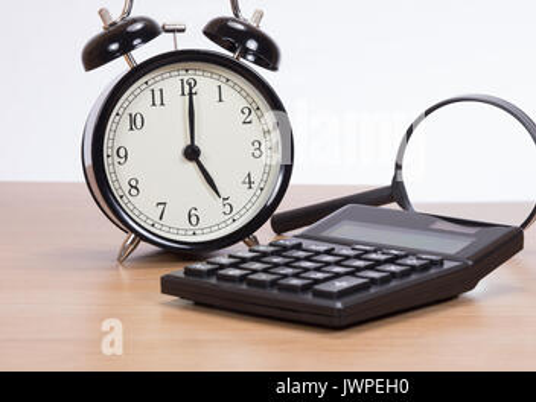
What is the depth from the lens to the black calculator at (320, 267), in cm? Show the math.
Edges: (213, 306), (516, 226)
Physical size parallel to the image plane ≈ 13.5 cm
Size in the image = √((516 - 213)² + (306 - 226)²) = 313 px
Focal length ≈ 1800 px
Distance = focal length × physical size / size in the image = 1800 × 13.5 / 313 = 77.6 cm
